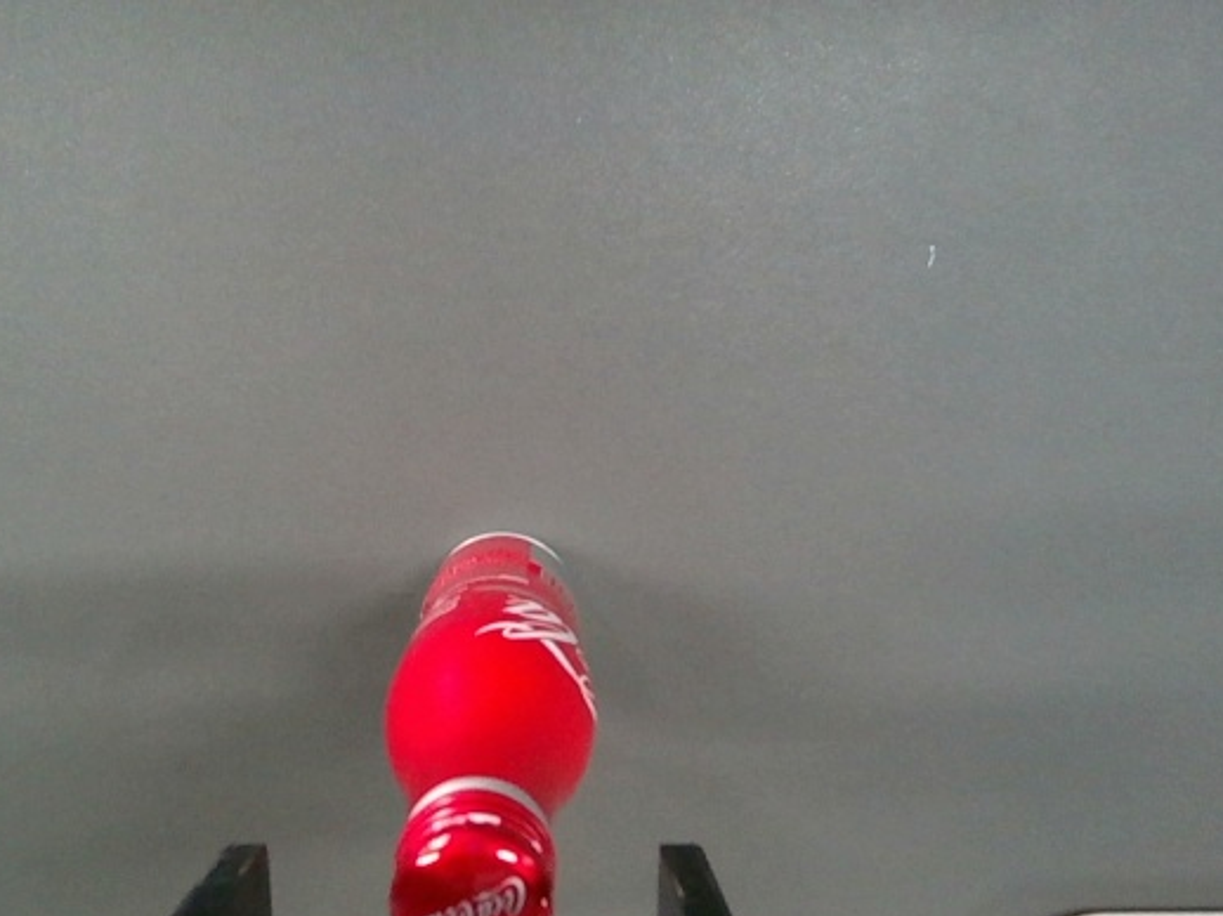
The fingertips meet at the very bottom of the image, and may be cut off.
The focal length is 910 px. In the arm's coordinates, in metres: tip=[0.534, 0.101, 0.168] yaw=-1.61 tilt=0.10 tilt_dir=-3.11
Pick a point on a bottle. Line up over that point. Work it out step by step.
Bottle: at (489, 695)
Going straight down, the gripper lands at: (452, 880)
Gap right in the picture ≈ 0.006 m
Gap up in the picture ≈ 0.021 m
Picture right, in the arm's axes = (cos(yaw), sin(yaw)) = (cos(-1.61), sin(-1.61)) = (-0.039, -0.999)
Picture up, in the arm's axes = (-sin(yaw), cos(yaw)) = (0.999, -0.039)
Move = gap right · picture right + gap up · picture up = 0.006 · (-0.039, -0.999) + 0.021 · (0.999, -0.039) = (0.021, -0.007) m
Target = tip + move = (0.534, 0.101) + (0.021, -0.007) = (0.555, 0.094) m
Length of the move = √(0.021² + (-0.007)²) = 0.022 m
Lined up before moving (within 0.02 m)? 0.022 ≥ 0.02, so no
